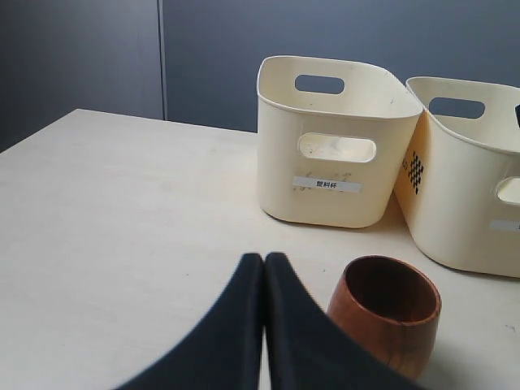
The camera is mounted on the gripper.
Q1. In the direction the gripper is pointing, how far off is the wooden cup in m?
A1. 0.176 metres

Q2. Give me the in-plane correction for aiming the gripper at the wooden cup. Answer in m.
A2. right by 0.104 metres and down by 0.144 metres

